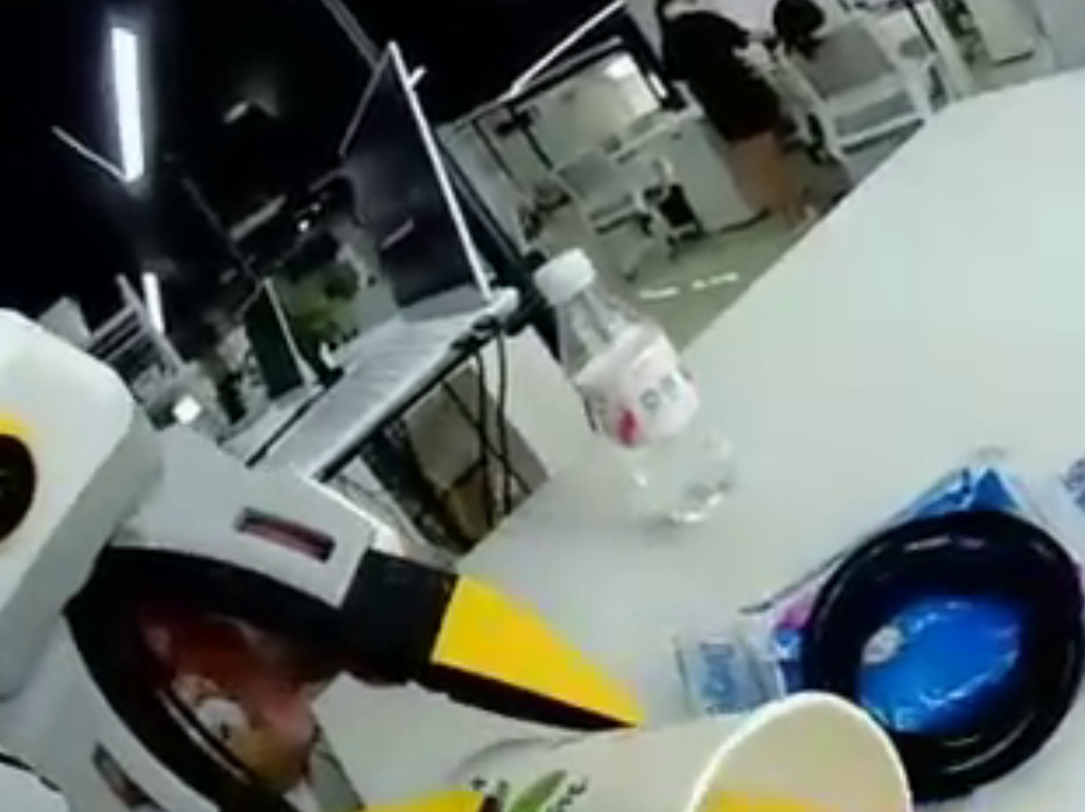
**Consider two claims. First: the bottle at pixel [645, 411] is farther from the lens than the paper cup. Second: the paper cup is farther from the lens than the bottle at pixel [645, 411]. Which one is wrong, the second claim or the first claim?**
The second claim

**Assuming identical actual sizes, which would cover more pixels: the paper cup or the bottle at pixel [645, 411]?**
The paper cup

**Once the picture is rotated 180 degrees, which would have the smaller top-origin y pixel value, the bottle at pixel [645, 411] or the paper cup?**
The paper cup

